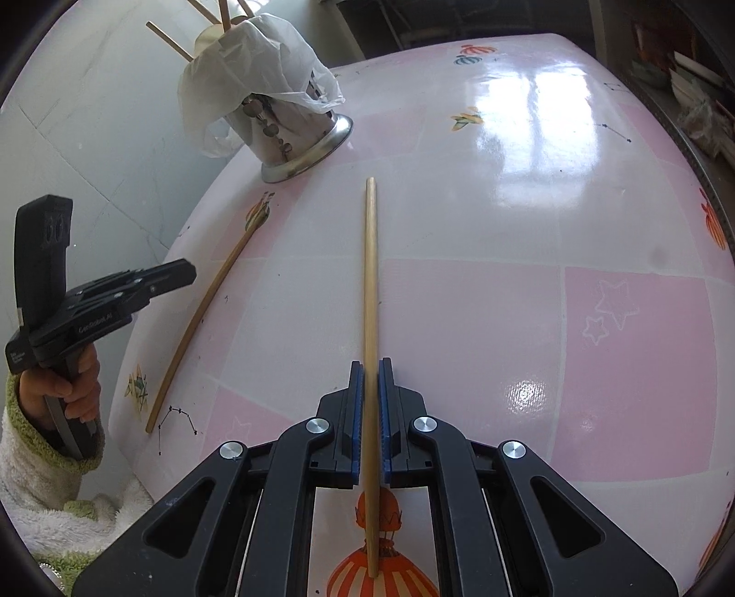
the spot at (229, 84) camera depth	152 millimeters
the spot at (336, 92) camera depth	226 millimeters
the spot at (589, 157) range from camera	133 millimeters
the spot at (426, 393) distance from viewpoint	117 millimeters
the spot at (466, 327) distance from viewpoint	124 millimeters
the spot at (307, 397) depth	138 millimeters
the spot at (602, 203) camera range	118 millimeters
